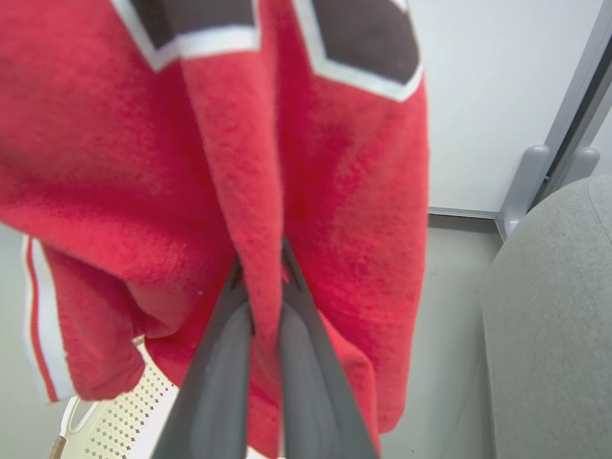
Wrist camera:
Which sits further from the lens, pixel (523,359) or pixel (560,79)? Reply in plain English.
The farther one is pixel (560,79).

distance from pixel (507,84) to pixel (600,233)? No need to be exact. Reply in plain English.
Around 337 millimeters, point to point.

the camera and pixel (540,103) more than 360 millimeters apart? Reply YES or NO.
YES

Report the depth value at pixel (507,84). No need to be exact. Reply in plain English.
I'd estimate 538 millimeters.

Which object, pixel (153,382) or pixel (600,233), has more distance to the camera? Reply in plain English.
That would be pixel (153,382).

